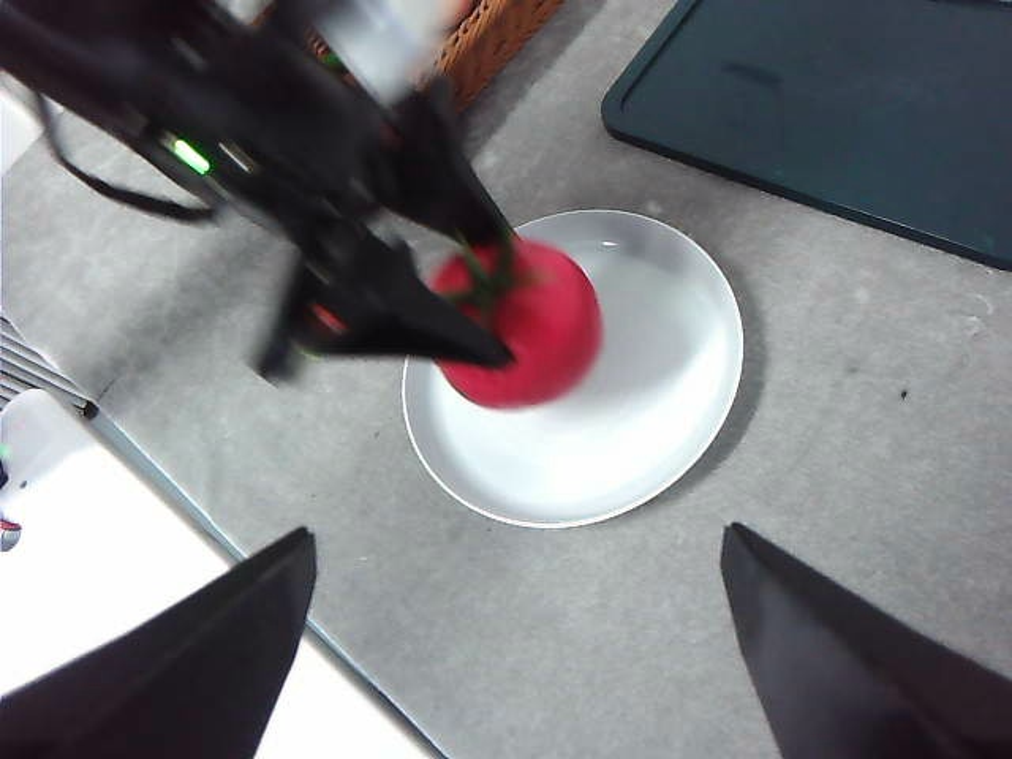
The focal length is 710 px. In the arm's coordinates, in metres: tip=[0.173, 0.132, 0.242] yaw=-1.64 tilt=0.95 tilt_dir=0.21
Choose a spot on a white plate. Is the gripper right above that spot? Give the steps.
White plate: pixel (574, 459)
Where the gripper would land: (709, 696)
Gap right in the picture ≈ -0.052 m
Gap up in the picture ≈ 0.112 m
Picture right, in the arm's axes = (cos(yaw), sin(yaw)) = (cos(-1.64), sin(-1.64)) = (-0.069, -0.998)
Picture up, in the arm's axes = (-sin(yaw), cos(yaw)) = (0.998, -0.069)
Move = gap right × picture right + gap up × picture up = -0.052 × (-0.069, -0.998) + 0.112 × (0.998, -0.069) = (0.115, 0.044) m
Goal = tip + move = (0.173, 0.132) + (0.115, 0.044) = (0.288, 0.176) m
Distance to move = √(0.115² + 0.044²) = 0.123 m
Lined up (within 0.02 m)? 0.123 ≥ 0.02, so no
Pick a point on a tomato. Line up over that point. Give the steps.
Tomato: pixel (546, 317)
Where the gripper would land: (709, 696)
Gap right in the picture ≈ -0.036 m
Gap up in the picture ≈ 0.138 m
Picture right, in the arm's axes = (cos(yaw), sin(yaw)) = (cos(-1.64), sin(-1.64)) = (-0.069, -0.998)
Picture up, in the arm's axes = (-sin(yaw), cos(yaw)) = (0.998, -0.069)
Move = gap right × picture right + gap up × picture up = -0.036 × (-0.069, -0.998) + 0.138 × (0.998, -0.069) = (0.140, 0.026) m
Goal = tip + move = (0.173, 0.132) + (0.140, 0.026) = (0.313, 0.158) m
Distance to move = √(0.140² + 0.026²) = 0.142 m
Lined up before moving (within 0.02 m)? 0.142 ≥ 0.02, so no
